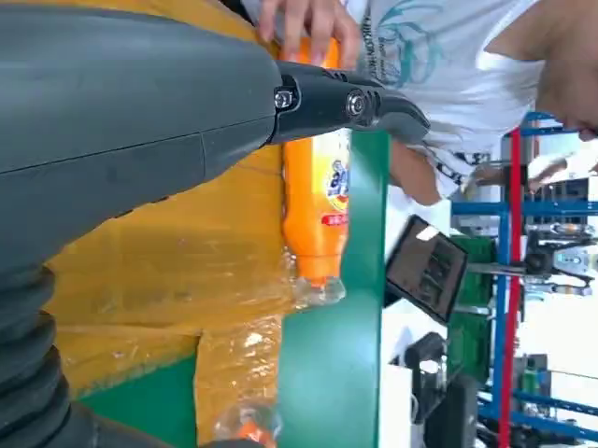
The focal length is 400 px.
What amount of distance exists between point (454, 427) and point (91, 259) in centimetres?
100.0

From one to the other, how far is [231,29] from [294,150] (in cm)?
13.6

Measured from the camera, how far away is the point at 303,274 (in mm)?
469

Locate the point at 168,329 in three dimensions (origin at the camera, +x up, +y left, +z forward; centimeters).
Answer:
(-9.0, 11.0, 34.8)

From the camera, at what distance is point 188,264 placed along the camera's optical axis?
365 millimetres

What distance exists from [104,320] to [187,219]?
0.11 m

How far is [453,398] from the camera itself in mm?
992

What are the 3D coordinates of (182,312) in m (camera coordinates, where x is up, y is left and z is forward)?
(-0.078, 0.102, 0.361)

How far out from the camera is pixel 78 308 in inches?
11.24

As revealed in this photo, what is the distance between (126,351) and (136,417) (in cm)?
5.8

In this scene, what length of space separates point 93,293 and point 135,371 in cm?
7.5

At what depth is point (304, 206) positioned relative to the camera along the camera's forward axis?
43.7cm

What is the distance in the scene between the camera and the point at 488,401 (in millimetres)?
1972

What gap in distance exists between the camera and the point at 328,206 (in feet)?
1.43

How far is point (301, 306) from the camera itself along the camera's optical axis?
0.52m

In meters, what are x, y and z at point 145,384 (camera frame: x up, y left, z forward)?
(-0.131, 0.125, 0.335)

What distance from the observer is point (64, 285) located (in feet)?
0.91
